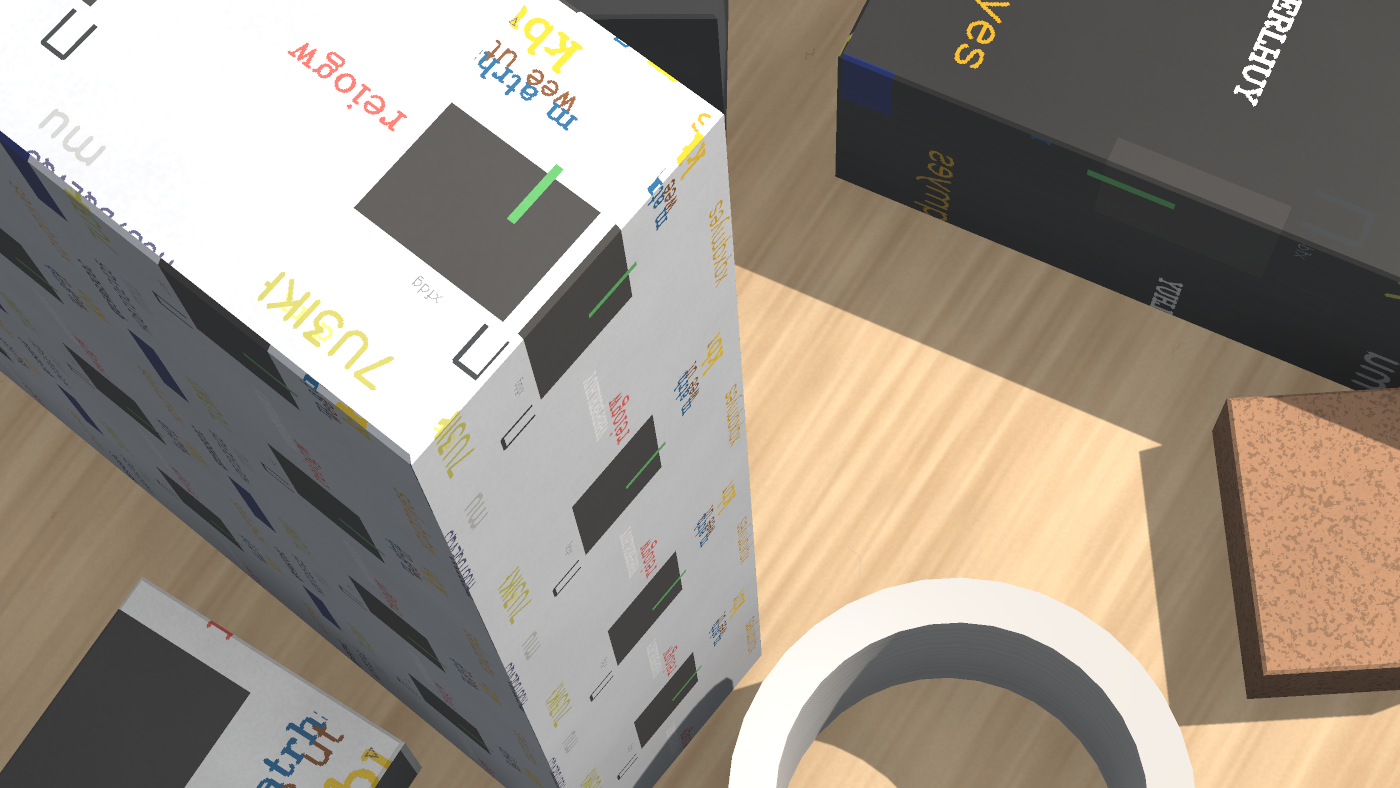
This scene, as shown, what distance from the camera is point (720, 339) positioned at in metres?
0.38

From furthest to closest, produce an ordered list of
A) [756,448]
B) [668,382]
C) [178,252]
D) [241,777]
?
[756,448]
[241,777]
[668,382]
[178,252]

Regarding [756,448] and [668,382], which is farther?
[756,448]

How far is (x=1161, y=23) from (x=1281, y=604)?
0.13 m

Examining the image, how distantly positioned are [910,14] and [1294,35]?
8.4 centimetres

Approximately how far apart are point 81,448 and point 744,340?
0.524 ft

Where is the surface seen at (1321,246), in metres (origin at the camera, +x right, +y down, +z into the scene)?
(0.132, -0.031, 0.538)

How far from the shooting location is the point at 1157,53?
1.822ft

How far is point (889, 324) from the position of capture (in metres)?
0.60

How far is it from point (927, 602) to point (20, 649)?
213 millimetres

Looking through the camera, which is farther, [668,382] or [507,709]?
[507,709]

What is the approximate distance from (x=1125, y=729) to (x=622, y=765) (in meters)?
0.10

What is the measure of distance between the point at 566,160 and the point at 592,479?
7.0cm

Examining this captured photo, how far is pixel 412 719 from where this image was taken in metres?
0.57

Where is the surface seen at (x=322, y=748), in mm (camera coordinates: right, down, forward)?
(-81, 77, 546)

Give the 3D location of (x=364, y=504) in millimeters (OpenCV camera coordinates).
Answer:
(-48, 16, 360)

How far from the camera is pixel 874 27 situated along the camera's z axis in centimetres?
56.0

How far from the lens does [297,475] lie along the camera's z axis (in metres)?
0.39

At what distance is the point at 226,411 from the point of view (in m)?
0.38

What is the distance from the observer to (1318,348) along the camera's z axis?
1.908 ft

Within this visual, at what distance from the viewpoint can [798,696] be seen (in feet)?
1.72

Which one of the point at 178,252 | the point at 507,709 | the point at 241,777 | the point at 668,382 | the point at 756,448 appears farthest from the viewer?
the point at 756,448

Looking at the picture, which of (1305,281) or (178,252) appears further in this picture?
(1305,281)
